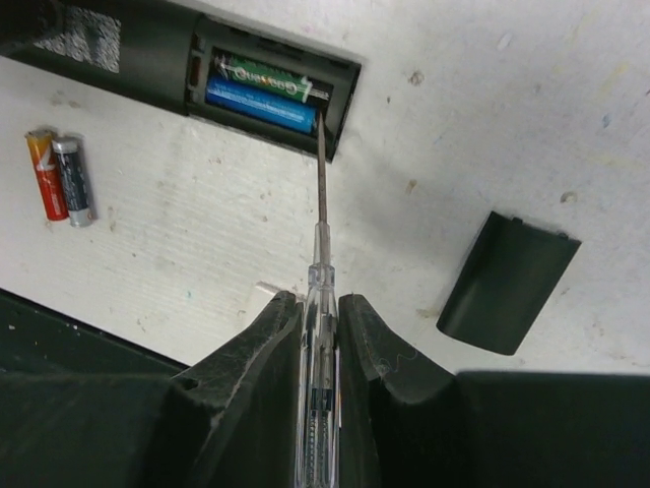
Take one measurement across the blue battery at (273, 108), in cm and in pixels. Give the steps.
Real size ≈ 4.2 cm
Opposite edges: (207, 87), (313, 121)
Size in pixels = √((313 − 207)² + (121 − 87)²) = 111 px
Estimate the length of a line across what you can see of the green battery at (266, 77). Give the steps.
Real size ≈ 4.4 cm
Opposite edges: (215, 61), (329, 97)
Size in pixels = √((329 − 215)² + (97 − 61)²) = 120 px
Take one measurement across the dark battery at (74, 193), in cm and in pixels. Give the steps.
Real size ≈ 4.4 cm
Opposite edges: (65, 136), (80, 227)
Size in pixels = √((80 − 65)² + (227 − 136)²) = 92 px
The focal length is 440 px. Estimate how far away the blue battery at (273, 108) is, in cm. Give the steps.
Depth = focal length × real size / size in pixels = 440 × 4.2 / 111 = 16.6 cm
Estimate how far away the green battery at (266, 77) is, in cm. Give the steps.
Depth = focal length × real size / size in pixels = 440 × 4.4 / 120 = 16.1 cm
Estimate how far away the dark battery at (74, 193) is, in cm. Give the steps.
Depth = focal length × real size / size in pixels = 440 × 4.4 / 92 = 21.0 cm
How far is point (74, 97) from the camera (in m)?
0.19
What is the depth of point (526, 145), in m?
0.17
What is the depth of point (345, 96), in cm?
16.4
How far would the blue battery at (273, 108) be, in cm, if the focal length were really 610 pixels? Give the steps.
Depth = focal length × real size / size in pixels = 610 × 4.2 / 111 = 23.1 cm
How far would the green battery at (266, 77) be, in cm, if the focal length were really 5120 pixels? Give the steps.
Depth = focal length × real size / size in pixels = 5120 × 4.4 / 120 = 187.7 cm
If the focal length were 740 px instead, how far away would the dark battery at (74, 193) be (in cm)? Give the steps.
Depth = focal length × real size / size in pixels = 740 × 4.4 / 92 = 35.4 cm
